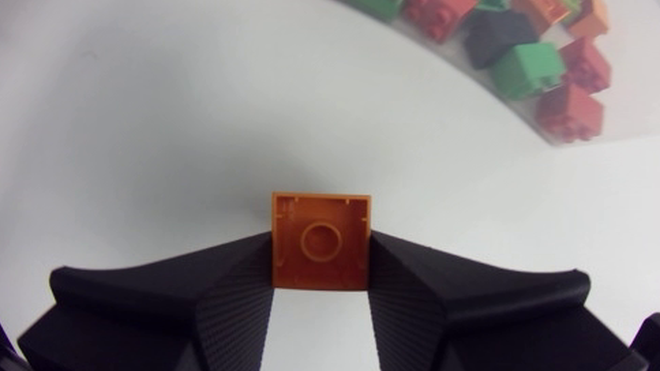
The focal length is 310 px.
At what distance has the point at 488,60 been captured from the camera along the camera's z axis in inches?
5.12

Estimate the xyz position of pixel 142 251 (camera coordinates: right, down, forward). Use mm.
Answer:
(-101, 38, 144)

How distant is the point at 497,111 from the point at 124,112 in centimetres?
21.9

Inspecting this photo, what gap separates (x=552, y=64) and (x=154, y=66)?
0.210m

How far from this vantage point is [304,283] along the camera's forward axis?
106 millimetres

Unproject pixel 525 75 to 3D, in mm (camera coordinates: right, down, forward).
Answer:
(95, -50, 121)

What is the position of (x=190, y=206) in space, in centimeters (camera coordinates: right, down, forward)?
(-7.1, 1.2, 14.7)

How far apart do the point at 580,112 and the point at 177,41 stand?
0.742 ft

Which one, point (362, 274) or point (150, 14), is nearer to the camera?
point (362, 274)

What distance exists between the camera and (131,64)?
6.08 inches

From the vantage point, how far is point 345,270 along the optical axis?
106mm

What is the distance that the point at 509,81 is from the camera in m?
0.134

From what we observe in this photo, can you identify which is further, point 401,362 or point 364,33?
point 364,33

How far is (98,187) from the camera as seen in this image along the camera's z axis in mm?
147

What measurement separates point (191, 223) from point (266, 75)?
0.284 feet

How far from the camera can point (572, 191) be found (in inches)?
6.02

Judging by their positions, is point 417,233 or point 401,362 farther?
point 417,233

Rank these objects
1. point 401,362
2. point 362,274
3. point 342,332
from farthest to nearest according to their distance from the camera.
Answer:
point 342,332, point 362,274, point 401,362

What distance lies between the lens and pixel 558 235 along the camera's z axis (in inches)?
5.91

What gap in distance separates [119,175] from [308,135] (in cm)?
11.1

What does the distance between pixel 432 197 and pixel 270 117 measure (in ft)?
0.300

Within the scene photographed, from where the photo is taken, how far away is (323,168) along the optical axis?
0.151m

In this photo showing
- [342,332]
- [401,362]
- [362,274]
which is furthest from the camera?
[342,332]
